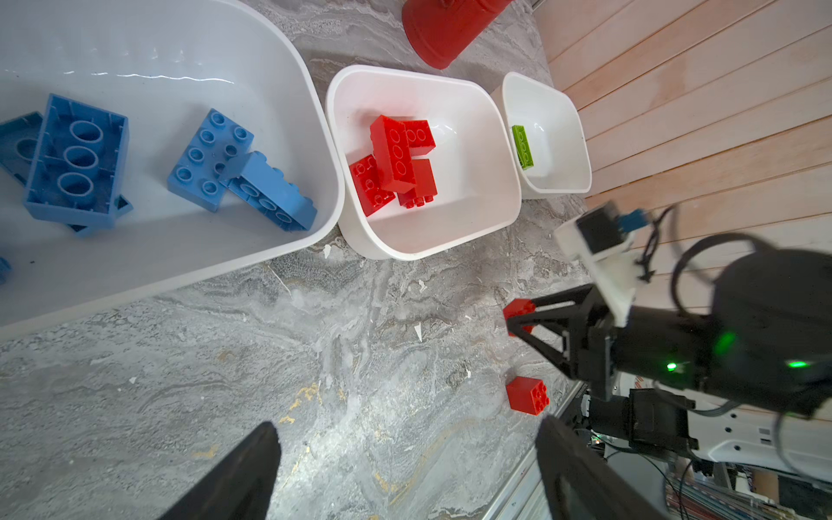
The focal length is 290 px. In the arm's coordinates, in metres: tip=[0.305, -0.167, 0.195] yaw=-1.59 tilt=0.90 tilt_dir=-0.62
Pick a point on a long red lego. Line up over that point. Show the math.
Long red lego: pixel (391, 152)
Where the gripper would land: (280, 377)
Error right in the picture ≈ 0.067 m
Error up in the picture ≈ 0.188 m
Picture right, in the arm's axes = (cos(yaw), sin(yaw)) = (cos(-1.59), sin(-1.59)) = (-0.019, -1.000)
Picture up, in the arm's axes = (-sin(yaw), cos(yaw)) = (1.000, -0.019)
Move = error right * picture right + error up * picture up = 0.067 * (-0.019, -1.000) + 0.188 * (1.000, -0.019) = (0.187, -0.071) m
Goal = tip + move = (0.305, -0.167) + (0.187, -0.071) = (0.492, -0.238) m
Length of the move = sqrt(0.187^2 + (-0.071)^2) = 0.200 m
Lined up already (within 0.02 m)? 0.200 >= 0.02, so no
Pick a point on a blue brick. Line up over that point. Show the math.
Blue brick: pixel (221, 141)
Where the gripper would land: (280, 377)
Error right in the picture ≈ -0.064 m
Error up in the picture ≈ 0.163 m
Picture right, in the arm's axes = (cos(yaw), sin(yaw)) = (cos(-1.59), sin(-1.59)) = (-0.019, -1.000)
Picture up, in the arm's axes = (-sin(yaw), cos(yaw)) = (1.000, -0.019)
Move = error right * picture right + error up * picture up = -0.064 * (-0.019, -1.000) + 0.163 * (1.000, -0.019) = (0.164, 0.061) m
Goal = tip + move = (0.305, -0.167) + (0.164, 0.061) = (0.469, -0.106) m
Length of the move = sqrt(0.164^2 + 0.061^2) = 0.175 m
Lined up already (within 0.02 m)? 0.175 >= 0.02, so no
